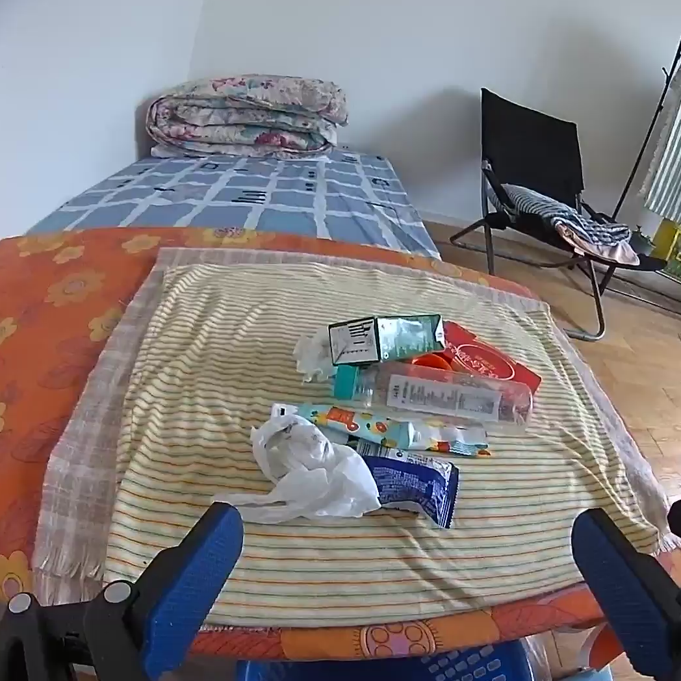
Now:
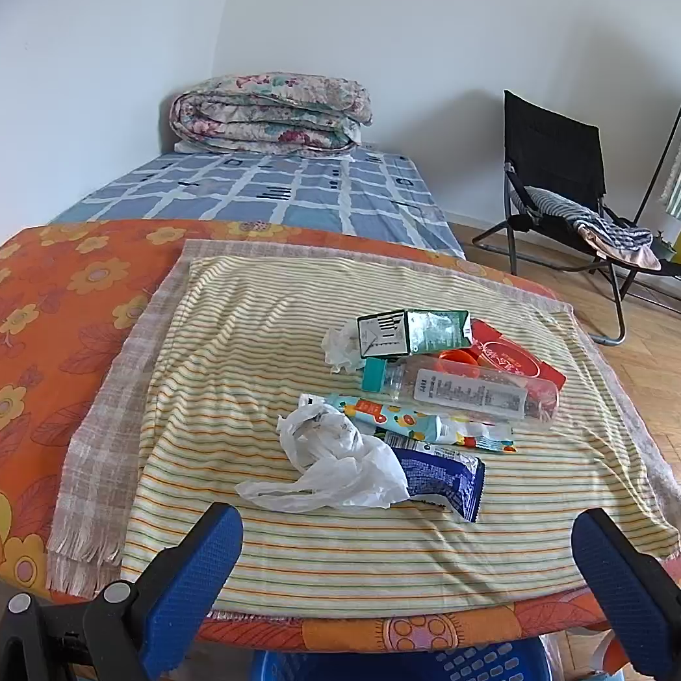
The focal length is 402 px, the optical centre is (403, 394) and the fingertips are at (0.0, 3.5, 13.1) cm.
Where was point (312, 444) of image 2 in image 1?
[284, 455]
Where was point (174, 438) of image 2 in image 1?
[150, 452]
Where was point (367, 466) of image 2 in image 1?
[338, 477]
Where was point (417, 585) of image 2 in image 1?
[393, 592]
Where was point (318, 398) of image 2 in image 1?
[290, 408]
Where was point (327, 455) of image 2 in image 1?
[298, 467]
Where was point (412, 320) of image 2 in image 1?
[382, 326]
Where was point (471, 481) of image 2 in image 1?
[444, 487]
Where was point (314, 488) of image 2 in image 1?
[288, 499]
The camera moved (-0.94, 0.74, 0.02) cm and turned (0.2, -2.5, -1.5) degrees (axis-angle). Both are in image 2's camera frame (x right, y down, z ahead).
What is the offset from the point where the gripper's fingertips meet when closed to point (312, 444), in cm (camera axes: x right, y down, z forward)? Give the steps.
Match in image 1: (284, 455)
Lens distortion: too large to triangulate
Estimated depth ~ 28.4 cm
Right of the camera ~ -6.6 cm
Down from the camera ~ 3.6 cm
From the fingertips = (right, down, depth) - fingertips = (-6.6, 3.6, 28.4) - (0.0, 3.5, 13.1) = (-6.6, 0.1, 15.3) cm
Between the fingers? no
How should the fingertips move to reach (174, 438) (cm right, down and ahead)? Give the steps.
Match in image 1: (150, 452)
Lens distortion: too large to triangulate
Estimated depth ~ 28.7 cm
Right of the camera ~ -18.6 cm
Down from the camera ~ 3.6 cm
From the fingertips = (right, down, depth) - fingertips = (-18.6, 3.6, 28.7) - (0.0, 3.5, 13.1) = (-18.6, 0.1, 15.6) cm
Between the fingers? no
